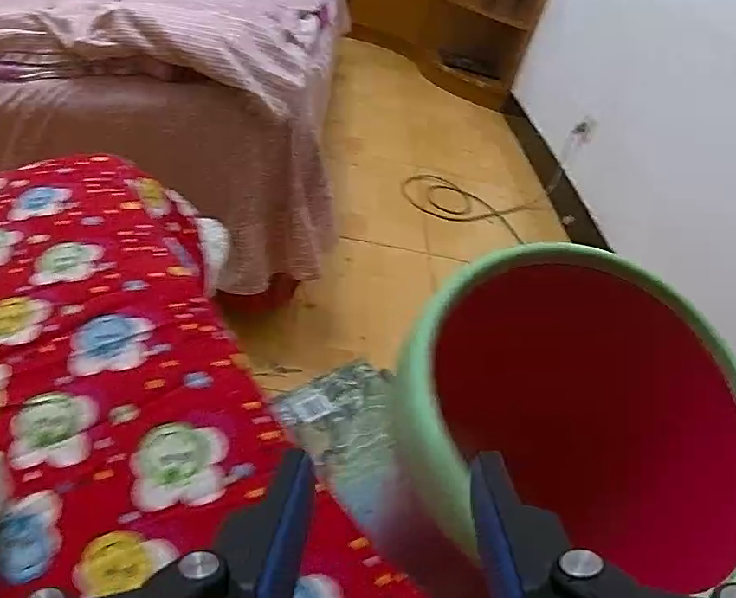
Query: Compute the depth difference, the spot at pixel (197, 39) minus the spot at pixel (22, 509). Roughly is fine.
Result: Around 52 centimetres.
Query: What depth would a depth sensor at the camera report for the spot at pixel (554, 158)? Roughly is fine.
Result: Around 178 centimetres.
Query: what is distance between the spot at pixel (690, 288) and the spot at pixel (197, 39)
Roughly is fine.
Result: Around 108 centimetres.
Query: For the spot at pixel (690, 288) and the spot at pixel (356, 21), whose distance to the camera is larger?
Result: The spot at pixel (356, 21).
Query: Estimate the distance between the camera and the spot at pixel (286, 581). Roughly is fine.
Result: Around 8 centimetres.
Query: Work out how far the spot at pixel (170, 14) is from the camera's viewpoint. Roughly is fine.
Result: Around 69 centimetres.
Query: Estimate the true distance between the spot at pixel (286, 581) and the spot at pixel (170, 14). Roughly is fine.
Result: Around 83 centimetres.
